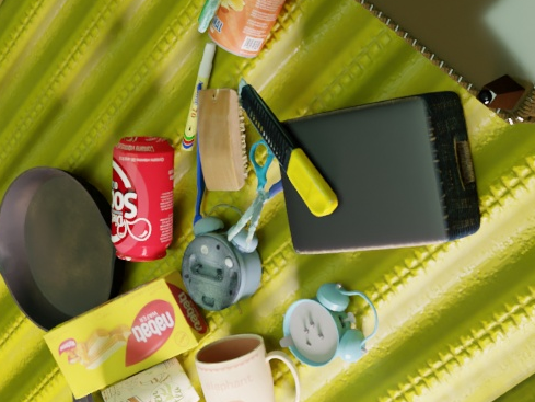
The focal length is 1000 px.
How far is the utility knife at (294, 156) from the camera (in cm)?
102.0
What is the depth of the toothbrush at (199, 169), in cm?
118.6
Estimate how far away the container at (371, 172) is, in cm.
100.8
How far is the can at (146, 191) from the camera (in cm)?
121.8
